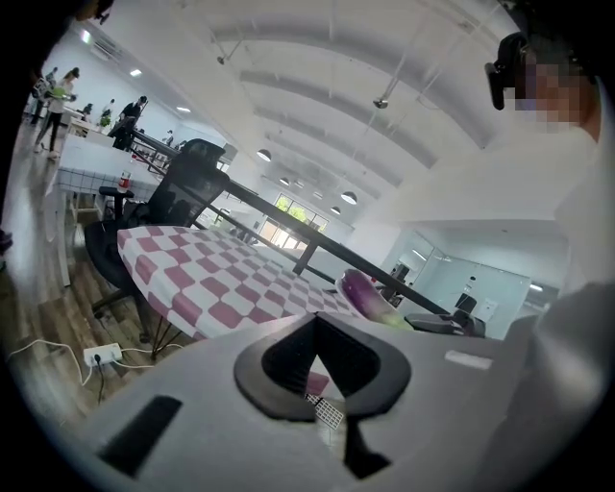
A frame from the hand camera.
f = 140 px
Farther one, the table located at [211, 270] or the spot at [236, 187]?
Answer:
The spot at [236, 187].
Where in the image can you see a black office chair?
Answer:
[186, 193]
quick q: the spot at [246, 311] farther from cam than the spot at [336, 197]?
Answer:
No.
